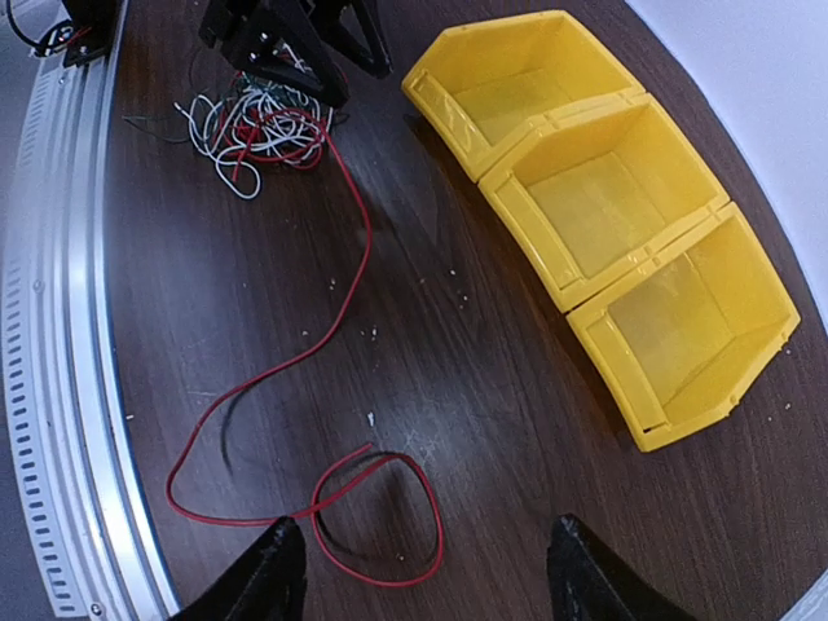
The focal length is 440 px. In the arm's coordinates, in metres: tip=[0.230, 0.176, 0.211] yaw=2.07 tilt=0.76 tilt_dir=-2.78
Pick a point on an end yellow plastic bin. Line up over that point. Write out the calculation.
End yellow plastic bin: at (496, 74)
Where the gripper would land: (387, 487)
Error right in the picture ≈ 0.098 m
Error up in the picture ≈ 0.366 m
Picture right, in the arm's axes = (cos(yaw), sin(yaw)) = (cos(2.07), sin(2.07)) = (-0.479, 0.878)
Picture up, in the arm's axes = (-sin(yaw), cos(yaw)) = (-0.878, -0.479)
Move = error right × picture right + error up × picture up = 0.098 × (-0.479, 0.878) + 0.366 × (-0.878, -0.479) = (-0.368, -0.089) m
Target = tip + move = (0.230, 0.176) + (-0.368, -0.089) = (-0.138, 0.087) m
Length of the move = √((-0.368)² + (-0.089)²) = 0.379 m
Lined up before the move (within 0.02 m)? 0.379 ≥ 0.02, so no
